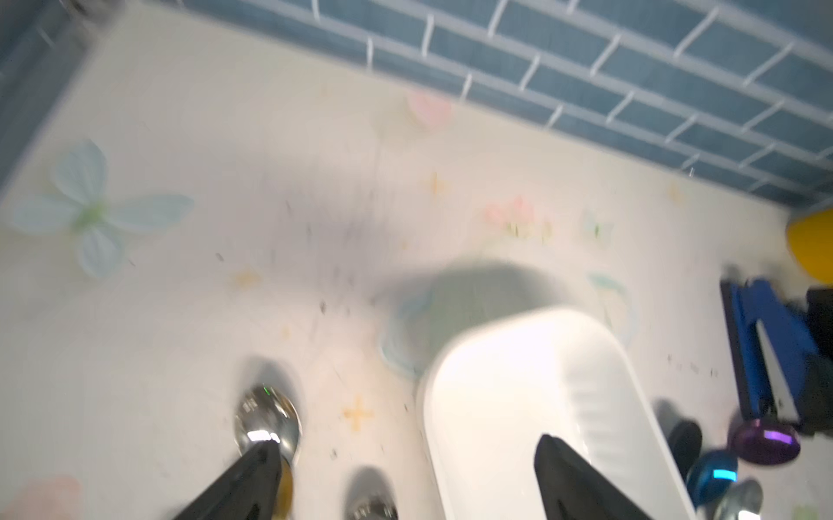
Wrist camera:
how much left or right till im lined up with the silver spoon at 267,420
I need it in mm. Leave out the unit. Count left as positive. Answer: 92
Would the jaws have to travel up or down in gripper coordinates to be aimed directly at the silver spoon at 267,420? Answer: down
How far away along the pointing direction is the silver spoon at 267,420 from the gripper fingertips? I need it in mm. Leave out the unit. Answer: 66
